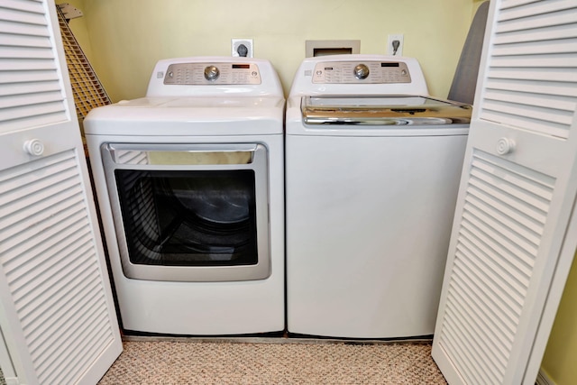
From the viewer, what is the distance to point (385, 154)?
99 centimetres

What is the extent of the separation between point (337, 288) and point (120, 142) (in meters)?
0.83

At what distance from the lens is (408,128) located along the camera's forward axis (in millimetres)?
966

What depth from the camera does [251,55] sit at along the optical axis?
162 cm

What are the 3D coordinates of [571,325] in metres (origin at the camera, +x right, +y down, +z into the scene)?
(0.77, 0.36, 0.93)

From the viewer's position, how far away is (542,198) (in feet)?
2.31

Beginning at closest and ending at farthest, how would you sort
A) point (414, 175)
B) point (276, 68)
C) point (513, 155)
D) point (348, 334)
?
1. point (513, 155)
2. point (414, 175)
3. point (348, 334)
4. point (276, 68)

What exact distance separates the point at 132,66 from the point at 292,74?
2.58 feet

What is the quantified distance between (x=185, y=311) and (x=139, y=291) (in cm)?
17

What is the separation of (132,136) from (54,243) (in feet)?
1.14

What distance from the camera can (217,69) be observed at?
143 centimetres

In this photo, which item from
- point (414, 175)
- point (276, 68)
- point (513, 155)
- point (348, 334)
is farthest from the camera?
point (276, 68)

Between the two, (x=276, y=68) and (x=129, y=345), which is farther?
(x=276, y=68)

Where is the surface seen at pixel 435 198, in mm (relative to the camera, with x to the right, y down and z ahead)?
(451, 19, 1047)

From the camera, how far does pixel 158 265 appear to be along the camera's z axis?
115 centimetres

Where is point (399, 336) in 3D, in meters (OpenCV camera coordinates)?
(0.41, 0.53, 1.25)

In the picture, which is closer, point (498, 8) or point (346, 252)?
point (498, 8)

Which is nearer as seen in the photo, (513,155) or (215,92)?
(513,155)

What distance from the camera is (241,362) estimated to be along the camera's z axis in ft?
3.94

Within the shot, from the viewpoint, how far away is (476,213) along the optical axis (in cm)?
91

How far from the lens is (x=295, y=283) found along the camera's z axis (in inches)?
46.1

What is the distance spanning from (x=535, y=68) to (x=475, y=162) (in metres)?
0.26

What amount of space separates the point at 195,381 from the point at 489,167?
1095mm
